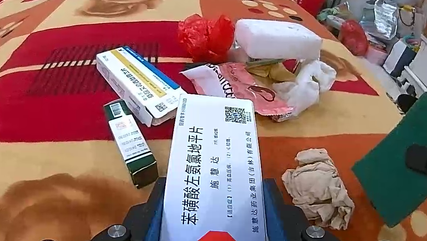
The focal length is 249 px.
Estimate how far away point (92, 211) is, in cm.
15.5
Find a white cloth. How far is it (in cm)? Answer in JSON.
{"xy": [311, 79], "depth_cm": 25.7}
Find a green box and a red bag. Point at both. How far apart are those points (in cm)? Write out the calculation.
Green box: pixel (132, 145), depth ≈ 17.5 cm
Red bag: pixel (206, 31), depth ≈ 26.3 cm
Gap in the image plane ≈ 13.0 cm
Depth gap = 26.3 − 17.5 = 8.8 cm
Straight-line distance = √(gap in the image plane² + depth gap²) = √(13.0² + 8.8²) = 15.7 cm
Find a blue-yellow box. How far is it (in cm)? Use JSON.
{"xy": [139, 83], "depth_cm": 23.0}
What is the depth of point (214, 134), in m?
0.131
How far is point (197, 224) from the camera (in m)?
0.097
